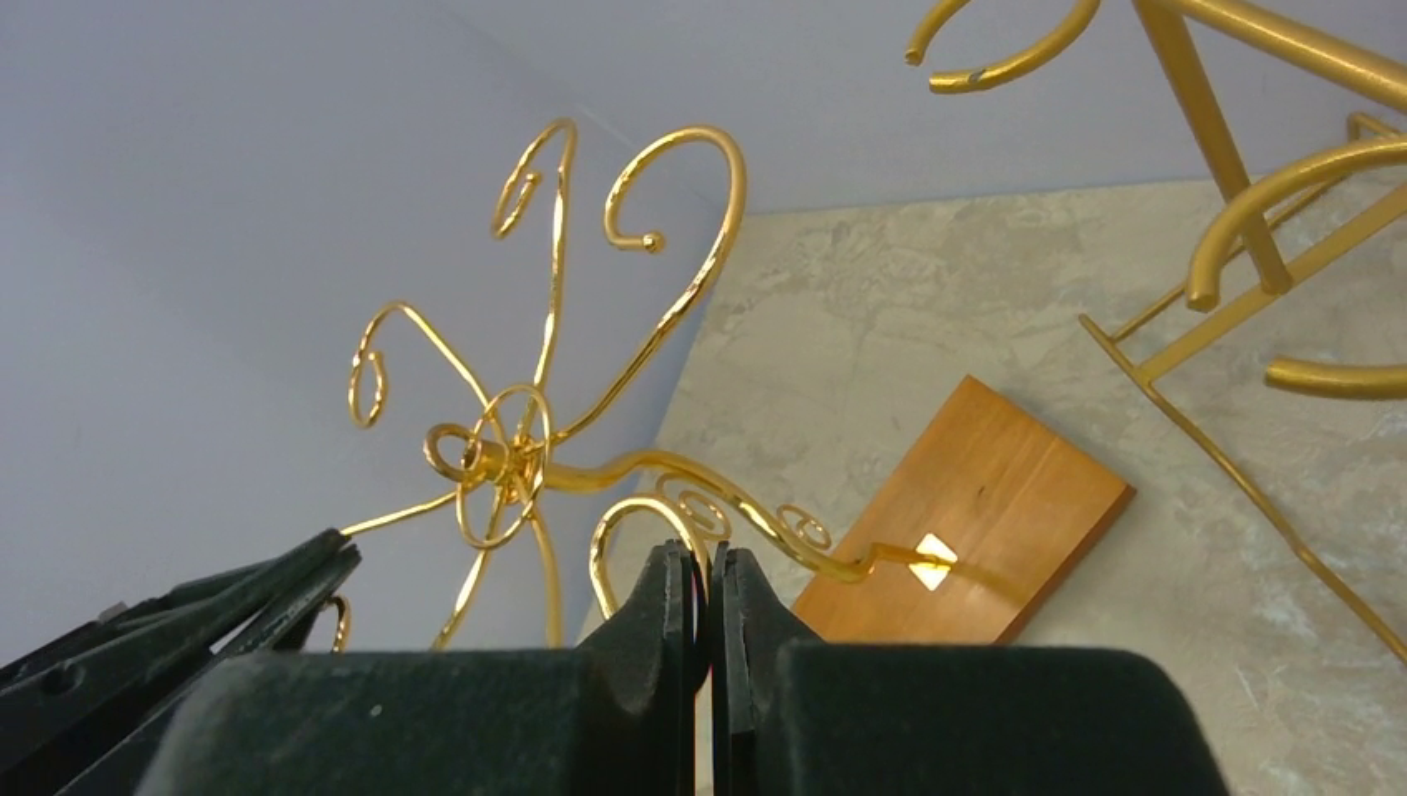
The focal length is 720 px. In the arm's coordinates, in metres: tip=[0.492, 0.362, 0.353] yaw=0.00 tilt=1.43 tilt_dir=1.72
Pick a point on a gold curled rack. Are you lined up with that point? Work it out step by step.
Gold curled rack: pixel (505, 463)
Spot straight below the gripper: (1203, 768)
Error right in the picture ≈ -0.099 m
Error up in the picture ≈ 0.073 m
Picture right, in the arm's axes = (cos(yaw), sin(yaw)) = (cos(0.00), sin(0.00)) = (1.000, 0.000)
Picture up, in the arm's axes = (-sin(yaw), cos(yaw)) = (0.000, 1.000)
Move = error right · picture right + error up · picture up = -0.099 · (1.000, 0.000) + 0.073 · (0.000, 1.000) = (-0.099, 0.073) m
Target = tip + move = (0.492, 0.362) + (-0.099, 0.073) = (0.393, 0.435) m
Distance to move = √((-0.099)² + 0.073²) = 0.123 m
Lined up (within 0.02 m)? 0.123 ≥ 0.02, so no
